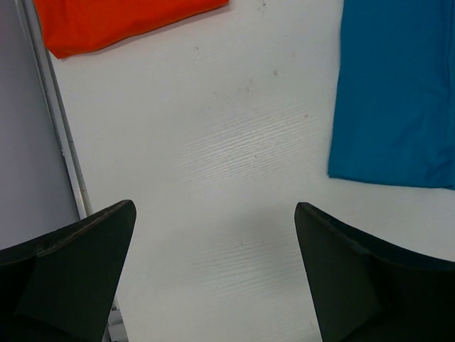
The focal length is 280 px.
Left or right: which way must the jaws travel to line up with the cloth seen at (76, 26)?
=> left
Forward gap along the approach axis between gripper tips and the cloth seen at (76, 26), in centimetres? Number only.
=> 28.1
